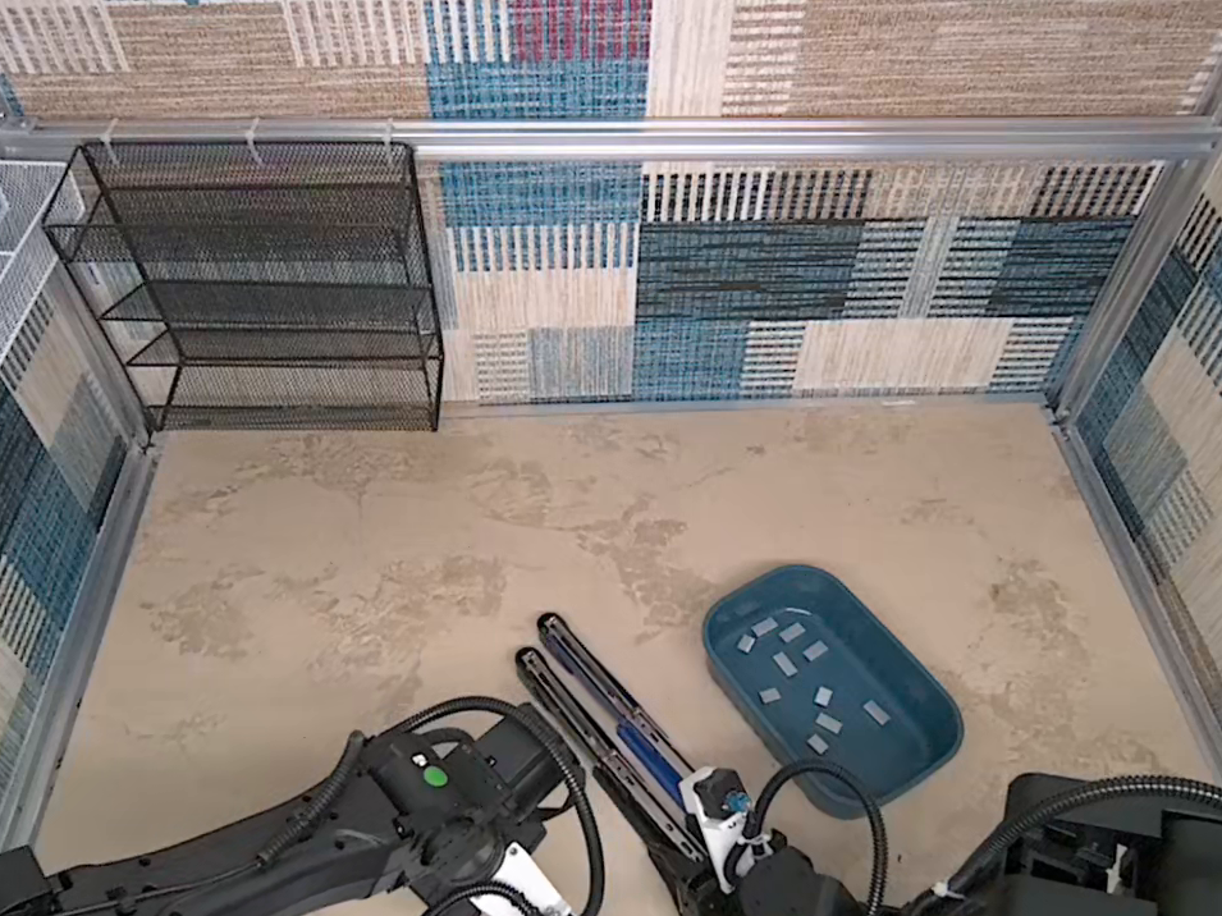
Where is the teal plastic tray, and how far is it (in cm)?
(820, 672), 99.3 cm
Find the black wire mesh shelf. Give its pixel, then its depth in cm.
(243, 285), 112.3 cm
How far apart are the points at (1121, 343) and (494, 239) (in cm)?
75.4
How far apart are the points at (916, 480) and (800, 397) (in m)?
0.193
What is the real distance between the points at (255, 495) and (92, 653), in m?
0.250
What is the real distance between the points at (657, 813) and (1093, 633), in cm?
51.6
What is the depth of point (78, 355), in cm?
113.9
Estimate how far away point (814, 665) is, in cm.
99.5
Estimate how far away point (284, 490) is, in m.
1.169
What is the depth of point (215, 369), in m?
1.206
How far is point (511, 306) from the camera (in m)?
1.161
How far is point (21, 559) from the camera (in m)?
1.013
